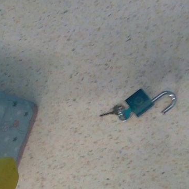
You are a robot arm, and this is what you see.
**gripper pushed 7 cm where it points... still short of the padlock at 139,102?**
Yes

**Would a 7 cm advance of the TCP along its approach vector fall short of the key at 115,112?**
Yes

